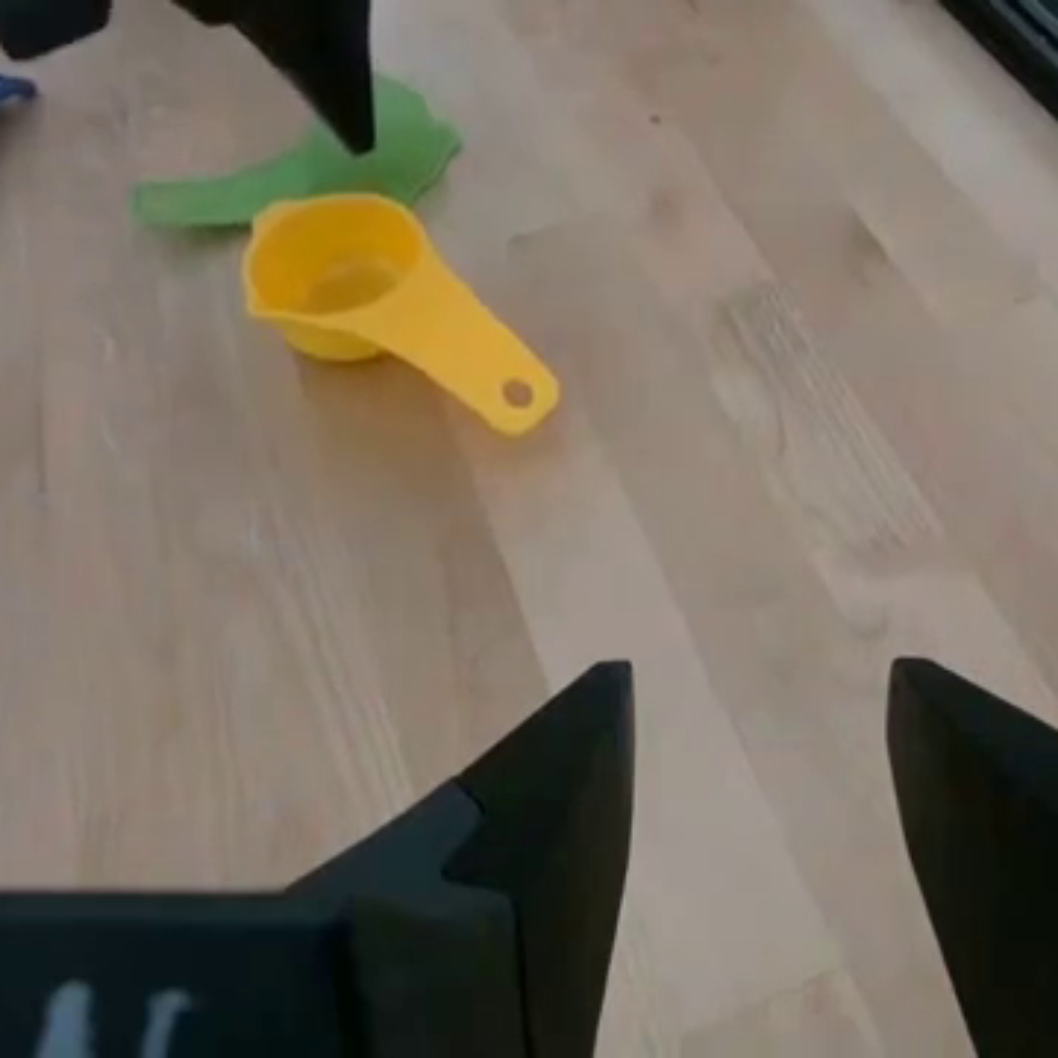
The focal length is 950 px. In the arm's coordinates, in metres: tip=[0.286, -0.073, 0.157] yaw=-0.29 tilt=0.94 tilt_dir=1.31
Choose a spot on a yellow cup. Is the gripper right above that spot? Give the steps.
Yellow cup: pixel (351, 283)
Going straight down, the gripper lands at: (732, 953)
Error right in the image ≈ -0.133 m
Error up in the image ≈ 0.225 m
Image right, in the arm's axes = (cos(yaw), sin(yaw)) = (cos(-0.29), sin(-0.29)) = (0.958, -0.286)
Image up, in the arm's axes = (-sin(yaw), cos(yaw)) = (0.286, 0.958)
Move = error right × image right + error up × image up = -0.133 × (0.958, -0.286) + 0.225 × (0.286, 0.958) = (-0.063, 0.254) m
New position = tip + move = (0.286, -0.073) + (-0.063, 0.254) = (0.223, 0.181) m
Distance to move = √((-0.063)² + 0.254²) = 0.262 m
Lined up (within 0.02 m)? 0.262 ≥ 0.02, so no
